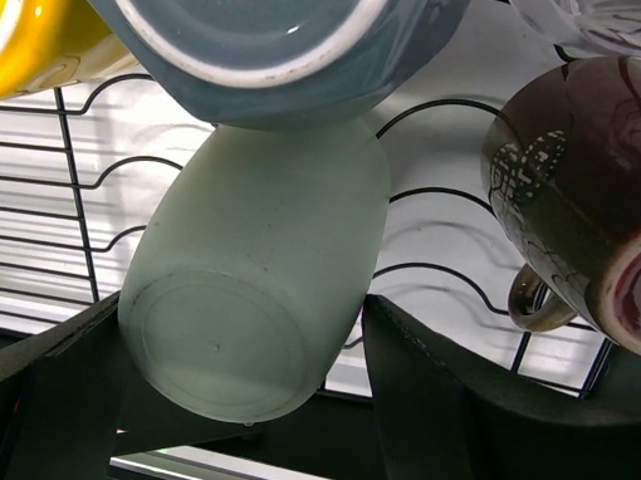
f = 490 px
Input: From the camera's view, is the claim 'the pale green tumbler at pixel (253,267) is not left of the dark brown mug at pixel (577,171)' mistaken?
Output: yes
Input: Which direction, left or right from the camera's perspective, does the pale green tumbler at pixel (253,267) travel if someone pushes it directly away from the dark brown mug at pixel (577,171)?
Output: left
